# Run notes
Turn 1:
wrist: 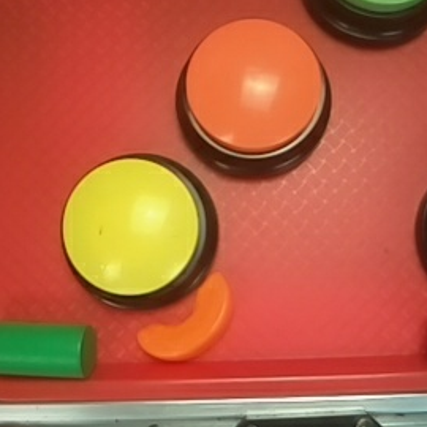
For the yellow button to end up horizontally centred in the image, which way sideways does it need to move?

Right.

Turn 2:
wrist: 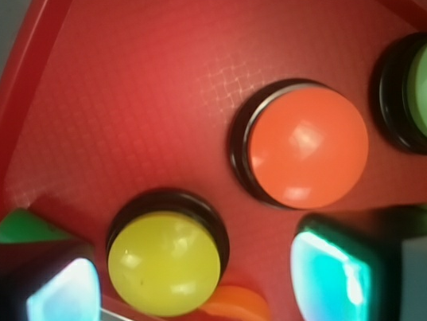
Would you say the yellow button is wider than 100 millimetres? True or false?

False.

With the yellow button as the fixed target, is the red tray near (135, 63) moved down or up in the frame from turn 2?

Down.

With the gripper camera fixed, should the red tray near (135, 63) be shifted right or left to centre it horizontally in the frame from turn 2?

Right.

